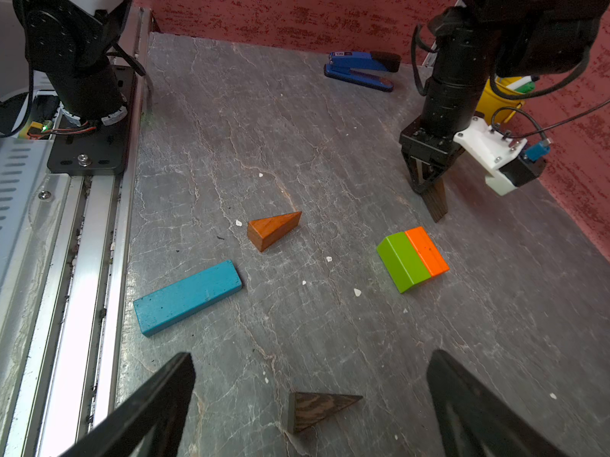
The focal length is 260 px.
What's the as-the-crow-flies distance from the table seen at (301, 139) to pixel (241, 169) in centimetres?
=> 11.5
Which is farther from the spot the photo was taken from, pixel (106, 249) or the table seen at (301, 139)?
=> table seen at (301, 139)
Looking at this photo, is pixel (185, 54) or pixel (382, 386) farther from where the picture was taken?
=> pixel (185, 54)
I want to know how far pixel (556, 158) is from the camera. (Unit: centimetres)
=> 50.4
